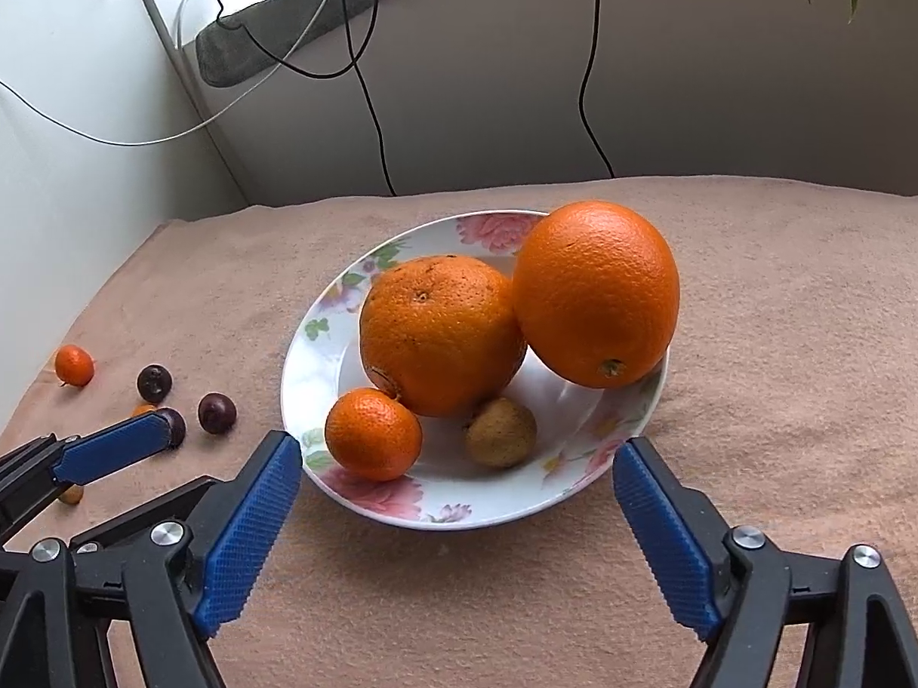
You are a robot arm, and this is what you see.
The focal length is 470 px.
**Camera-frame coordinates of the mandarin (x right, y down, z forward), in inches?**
[-1.1, 1.6, 6.2]

